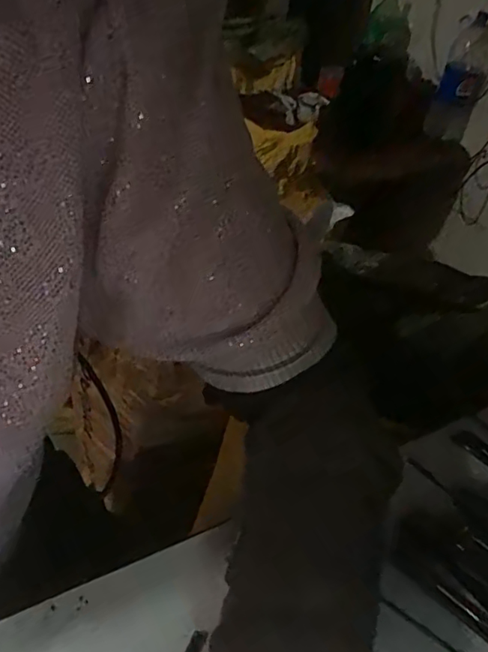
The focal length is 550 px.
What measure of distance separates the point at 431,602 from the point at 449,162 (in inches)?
52.07

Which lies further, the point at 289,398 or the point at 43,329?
the point at 289,398

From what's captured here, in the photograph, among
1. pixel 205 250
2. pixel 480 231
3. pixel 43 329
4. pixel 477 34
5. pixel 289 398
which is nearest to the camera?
pixel 43 329

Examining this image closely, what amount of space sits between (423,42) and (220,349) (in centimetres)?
141.1

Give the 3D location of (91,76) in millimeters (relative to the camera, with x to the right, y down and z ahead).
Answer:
(-47, -78, 173)

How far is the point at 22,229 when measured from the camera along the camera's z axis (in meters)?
0.183

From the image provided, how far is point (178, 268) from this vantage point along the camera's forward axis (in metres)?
0.216

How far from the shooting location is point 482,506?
12.71 inches

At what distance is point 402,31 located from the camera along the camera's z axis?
4.420 ft

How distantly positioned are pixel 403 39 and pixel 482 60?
200 millimetres

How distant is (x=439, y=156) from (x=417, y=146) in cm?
6.3

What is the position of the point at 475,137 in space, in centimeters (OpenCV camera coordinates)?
(57.8, -47.0, 136.9)

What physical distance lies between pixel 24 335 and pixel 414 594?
22.7 centimetres

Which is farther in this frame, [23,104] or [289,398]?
[289,398]

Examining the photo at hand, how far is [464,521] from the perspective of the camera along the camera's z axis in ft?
1.001

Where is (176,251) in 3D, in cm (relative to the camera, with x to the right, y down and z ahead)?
(-2.6, -2.9, 21.2)

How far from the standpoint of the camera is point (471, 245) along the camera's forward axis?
148.7 cm

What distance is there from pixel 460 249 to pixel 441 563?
4.716 ft

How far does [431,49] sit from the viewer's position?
1359mm

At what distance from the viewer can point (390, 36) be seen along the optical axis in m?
1.362

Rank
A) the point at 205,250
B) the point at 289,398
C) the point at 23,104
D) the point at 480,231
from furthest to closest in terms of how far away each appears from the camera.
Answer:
the point at 480,231 → the point at 289,398 → the point at 205,250 → the point at 23,104

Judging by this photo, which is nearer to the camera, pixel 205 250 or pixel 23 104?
pixel 23 104

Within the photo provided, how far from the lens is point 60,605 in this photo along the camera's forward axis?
0.257 metres
